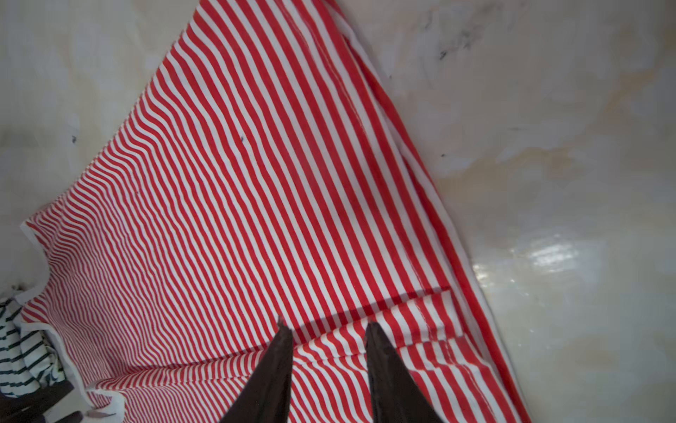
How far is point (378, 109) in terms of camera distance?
4.52 inches

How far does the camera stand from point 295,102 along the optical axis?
0.131 meters

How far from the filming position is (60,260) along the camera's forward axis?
0.296 metres

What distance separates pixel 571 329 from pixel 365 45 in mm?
154

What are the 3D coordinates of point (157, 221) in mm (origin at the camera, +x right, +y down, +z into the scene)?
(-147, 16, 203)

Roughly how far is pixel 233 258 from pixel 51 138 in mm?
246

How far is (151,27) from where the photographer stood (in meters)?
0.162

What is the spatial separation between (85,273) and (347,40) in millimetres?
363

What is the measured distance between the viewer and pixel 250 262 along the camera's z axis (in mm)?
170

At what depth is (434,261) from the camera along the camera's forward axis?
0.120 metres

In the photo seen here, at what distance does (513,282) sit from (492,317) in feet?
0.067

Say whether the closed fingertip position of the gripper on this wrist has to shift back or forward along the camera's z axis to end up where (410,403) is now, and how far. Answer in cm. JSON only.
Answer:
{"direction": "back", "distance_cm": 3.6}

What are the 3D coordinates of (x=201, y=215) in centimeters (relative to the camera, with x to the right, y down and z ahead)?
(-9.7, 1.0, 18.0)

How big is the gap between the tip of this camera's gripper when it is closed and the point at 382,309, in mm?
53

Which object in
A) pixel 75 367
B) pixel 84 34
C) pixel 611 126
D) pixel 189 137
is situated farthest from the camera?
pixel 75 367

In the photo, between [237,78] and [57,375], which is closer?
[237,78]

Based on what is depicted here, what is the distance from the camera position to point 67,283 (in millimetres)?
304

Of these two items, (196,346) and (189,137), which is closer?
(189,137)

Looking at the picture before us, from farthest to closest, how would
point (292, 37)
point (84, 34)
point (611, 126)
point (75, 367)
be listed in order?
point (75, 367) → point (84, 34) → point (292, 37) → point (611, 126)

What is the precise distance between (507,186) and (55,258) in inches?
18.66

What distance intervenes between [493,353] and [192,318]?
8.92 inches

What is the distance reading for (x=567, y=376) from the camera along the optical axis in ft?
0.361

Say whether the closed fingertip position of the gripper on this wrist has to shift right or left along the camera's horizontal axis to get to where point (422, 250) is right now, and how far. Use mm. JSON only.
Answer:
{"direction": "right", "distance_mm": 49}

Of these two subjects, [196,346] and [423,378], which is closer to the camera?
[423,378]

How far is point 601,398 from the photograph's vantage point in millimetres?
107

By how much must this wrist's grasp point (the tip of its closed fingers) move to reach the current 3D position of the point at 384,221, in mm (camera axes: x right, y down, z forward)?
(30, -41, 32)

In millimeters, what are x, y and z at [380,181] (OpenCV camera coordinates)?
(26, -10, 122)
